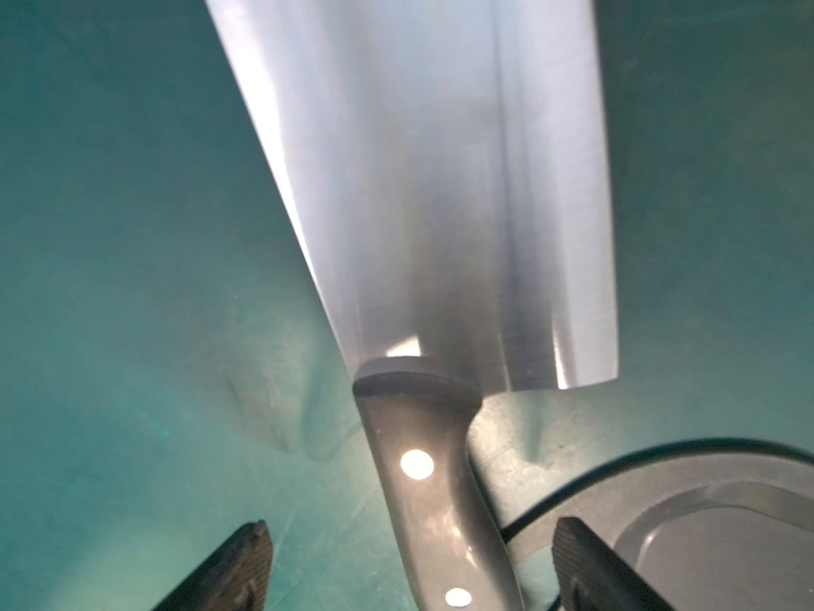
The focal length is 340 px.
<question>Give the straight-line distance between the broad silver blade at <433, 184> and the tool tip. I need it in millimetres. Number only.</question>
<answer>82</answer>
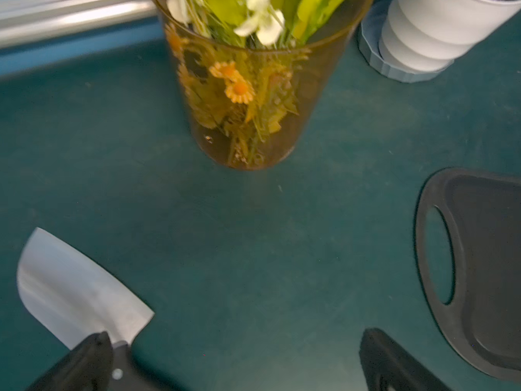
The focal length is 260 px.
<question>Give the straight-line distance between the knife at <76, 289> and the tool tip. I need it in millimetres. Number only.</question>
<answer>225</answer>
